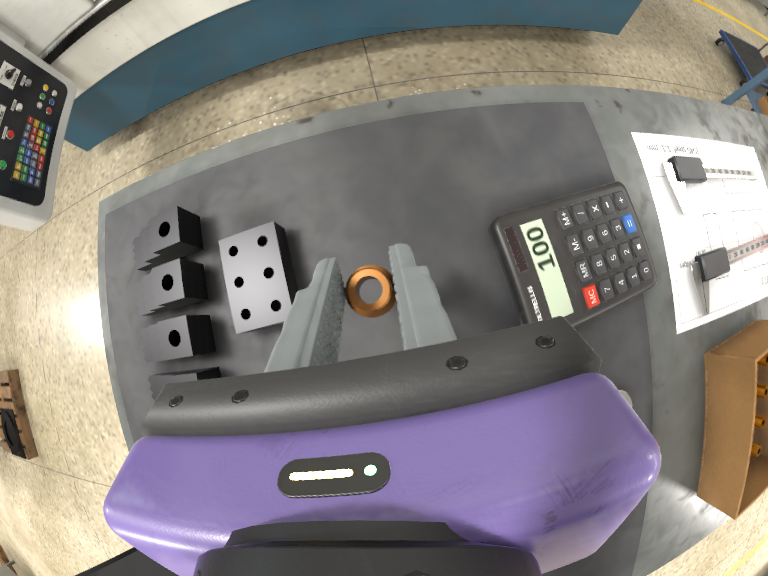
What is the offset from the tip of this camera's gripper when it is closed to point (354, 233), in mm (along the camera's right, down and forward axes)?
(-14, -33, 73)

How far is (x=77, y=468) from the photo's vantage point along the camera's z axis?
122.9cm

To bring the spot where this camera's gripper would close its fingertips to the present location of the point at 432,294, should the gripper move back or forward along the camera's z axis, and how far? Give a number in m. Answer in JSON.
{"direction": "back", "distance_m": 0.066}

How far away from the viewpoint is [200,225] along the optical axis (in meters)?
0.268

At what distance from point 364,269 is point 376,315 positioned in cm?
2.8

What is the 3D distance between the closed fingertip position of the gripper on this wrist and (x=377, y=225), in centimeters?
8.3

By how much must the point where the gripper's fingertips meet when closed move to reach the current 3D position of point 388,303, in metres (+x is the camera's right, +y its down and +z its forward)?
(0.012, 0.018, 0.001)

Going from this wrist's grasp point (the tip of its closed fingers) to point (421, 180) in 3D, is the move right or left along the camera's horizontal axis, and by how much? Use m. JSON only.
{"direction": "right", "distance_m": 0.040}

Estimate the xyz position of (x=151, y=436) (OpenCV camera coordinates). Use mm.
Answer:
(-56, 36, 60)

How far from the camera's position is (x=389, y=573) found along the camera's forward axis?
2.7 cm

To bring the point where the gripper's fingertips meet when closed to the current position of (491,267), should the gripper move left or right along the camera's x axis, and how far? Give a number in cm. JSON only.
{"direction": "right", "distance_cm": 9.3}

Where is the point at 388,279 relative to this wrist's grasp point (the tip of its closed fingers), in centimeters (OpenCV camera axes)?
(1.2, 0.5, -1.0)

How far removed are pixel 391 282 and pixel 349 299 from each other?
0.027 m

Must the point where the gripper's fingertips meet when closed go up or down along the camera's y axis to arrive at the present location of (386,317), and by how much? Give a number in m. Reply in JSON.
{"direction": "down", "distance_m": 0.032}

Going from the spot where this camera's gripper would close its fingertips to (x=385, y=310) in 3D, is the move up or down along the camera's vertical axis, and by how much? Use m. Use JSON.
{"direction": "down", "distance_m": 0.022}

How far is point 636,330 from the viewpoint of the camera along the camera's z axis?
9.33 inches

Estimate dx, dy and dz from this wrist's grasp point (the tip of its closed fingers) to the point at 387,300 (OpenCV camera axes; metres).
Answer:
(0.011, 0.016, -0.011)

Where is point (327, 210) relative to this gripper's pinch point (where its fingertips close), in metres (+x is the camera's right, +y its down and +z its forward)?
(-0.036, -0.053, 0.076)

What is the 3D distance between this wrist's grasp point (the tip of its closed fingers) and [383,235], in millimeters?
79
